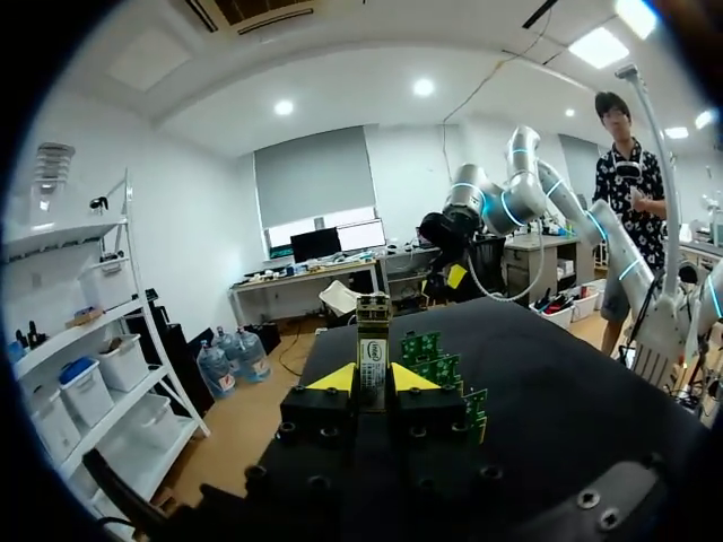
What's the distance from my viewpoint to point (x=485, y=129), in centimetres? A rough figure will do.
around 268 centimetres
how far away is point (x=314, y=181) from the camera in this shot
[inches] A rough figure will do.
around 120 inches
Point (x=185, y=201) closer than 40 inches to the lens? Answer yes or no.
no
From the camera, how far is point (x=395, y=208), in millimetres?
around 3103 millimetres
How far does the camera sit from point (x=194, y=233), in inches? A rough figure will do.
around 78 inches
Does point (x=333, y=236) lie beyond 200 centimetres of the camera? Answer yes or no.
yes
